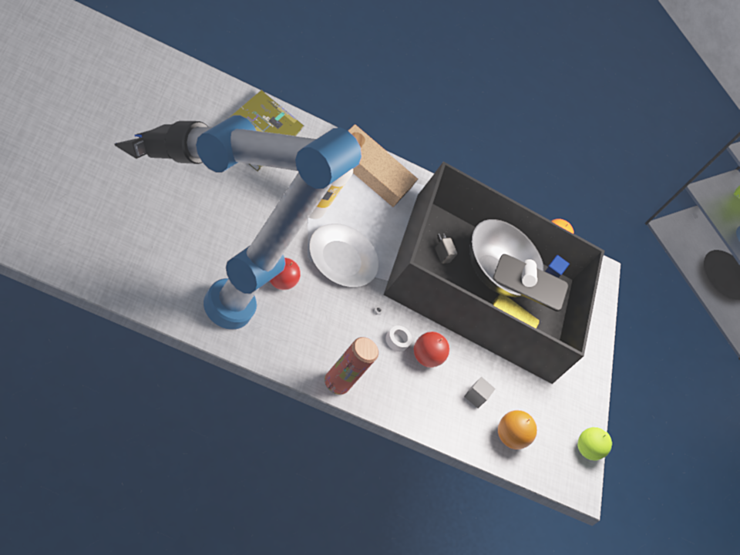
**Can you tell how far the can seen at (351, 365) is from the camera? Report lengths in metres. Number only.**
2.29

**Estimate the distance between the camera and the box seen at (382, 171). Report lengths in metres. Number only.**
2.69

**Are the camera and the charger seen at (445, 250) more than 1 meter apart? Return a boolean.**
True

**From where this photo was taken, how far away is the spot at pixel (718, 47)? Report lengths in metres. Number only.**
5.07

